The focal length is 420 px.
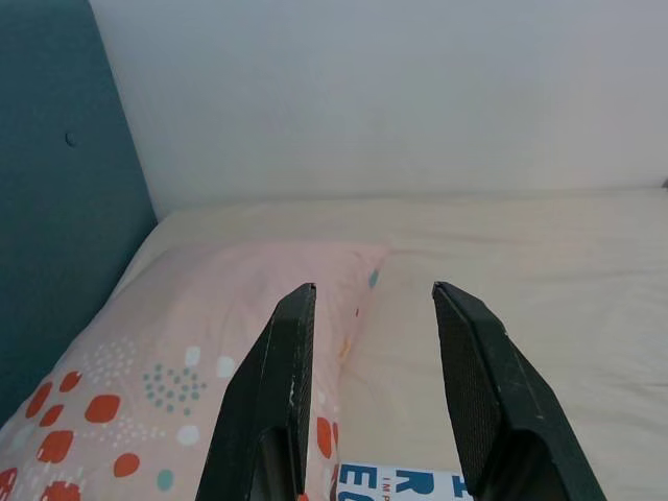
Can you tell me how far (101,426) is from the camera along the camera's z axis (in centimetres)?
35.8

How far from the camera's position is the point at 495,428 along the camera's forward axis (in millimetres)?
70

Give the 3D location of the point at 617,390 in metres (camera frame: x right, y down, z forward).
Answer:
(0.373, 0.194, 0.551)

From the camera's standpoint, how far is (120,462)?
0.34 m

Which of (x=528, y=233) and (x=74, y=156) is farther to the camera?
(x=528, y=233)

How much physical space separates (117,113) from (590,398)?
91.0cm

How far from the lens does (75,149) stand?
0.67m

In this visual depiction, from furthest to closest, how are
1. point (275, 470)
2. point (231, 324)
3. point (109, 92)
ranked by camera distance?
point (109, 92) > point (231, 324) > point (275, 470)

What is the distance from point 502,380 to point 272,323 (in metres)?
0.04

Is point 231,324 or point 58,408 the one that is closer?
point 58,408

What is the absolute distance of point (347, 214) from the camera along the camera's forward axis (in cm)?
92.3

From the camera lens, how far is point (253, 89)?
868 millimetres

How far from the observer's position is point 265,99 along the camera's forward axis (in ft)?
2.88

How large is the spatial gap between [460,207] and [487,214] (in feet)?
0.20

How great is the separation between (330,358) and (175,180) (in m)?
0.66

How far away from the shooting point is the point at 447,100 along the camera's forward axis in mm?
894

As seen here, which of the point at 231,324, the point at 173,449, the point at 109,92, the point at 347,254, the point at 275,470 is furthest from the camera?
the point at 109,92

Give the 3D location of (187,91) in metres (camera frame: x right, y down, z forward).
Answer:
(-0.301, -0.312, 0.866)

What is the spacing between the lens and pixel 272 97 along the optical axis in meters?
0.88

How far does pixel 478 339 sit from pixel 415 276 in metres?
0.68

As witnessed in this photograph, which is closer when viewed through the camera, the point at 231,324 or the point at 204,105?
the point at 231,324

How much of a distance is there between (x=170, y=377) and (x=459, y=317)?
1.232 ft

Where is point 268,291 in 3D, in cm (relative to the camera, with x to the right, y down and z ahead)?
(-7.8, 5.8, 50.8)
